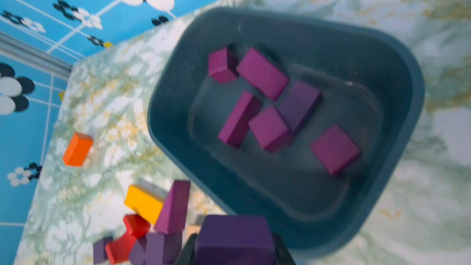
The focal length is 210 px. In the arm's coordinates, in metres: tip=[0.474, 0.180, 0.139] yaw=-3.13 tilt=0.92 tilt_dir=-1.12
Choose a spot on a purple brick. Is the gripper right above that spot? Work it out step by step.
Purple brick: pixel (235, 250)
Where the gripper would land: (228, 245)
Gap right in the image ≈ 0.013 m
Gap up in the image ≈ 0.002 m
Image right, in the arm's axes = (cos(yaw), sin(yaw)) = (cos(-3.13), sin(-3.13)) = (-1.000, -0.012)
Image up, in the arm's axes = (-sin(yaw), cos(yaw)) = (0.012, -1.000)
Move = gap right × image right + gap up × image up = 0.013 × (-1.000, -0.012) + 0.002 × (0.012, -1.000) = (-0.013, -0.002) m
Target = tip + move = (0.474, 0.180) + (-0.013, -0.002) = (0.461, 0.178) m
Distance to move = √((-0.013)² + (-0.002)²) = 0.013 m
Lined up (within 0.02 m)? 0.013 < 0.02, so yes
